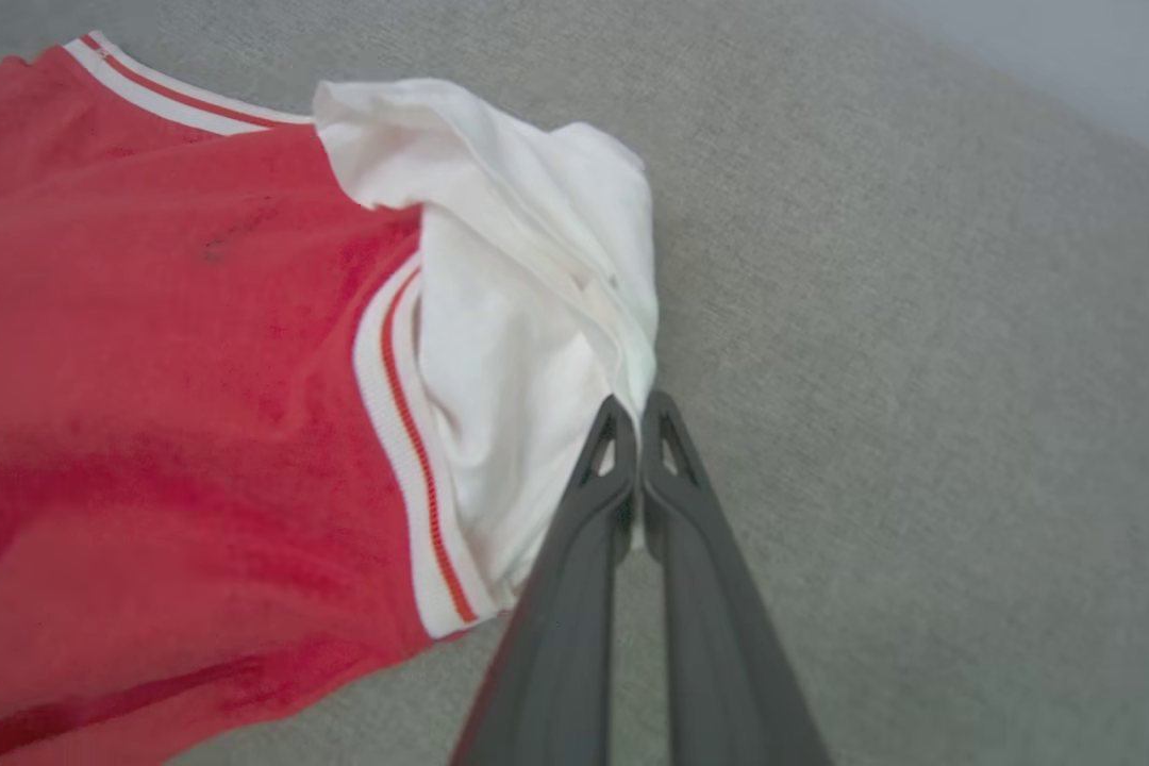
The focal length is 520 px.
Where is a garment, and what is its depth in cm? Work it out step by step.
Pixel: (285, 379)
Edge pixels: (304, 117), (304, 705)
Size in the image = 705 - 117 = 588 px
Real size ≈ 20.2 cm
Depth = focal length * real size / size in the image = 520 * 20.2 / 588 = 17.9 cm
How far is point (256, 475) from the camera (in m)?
0.159
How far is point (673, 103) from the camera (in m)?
0.218
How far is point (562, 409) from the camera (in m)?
0.140
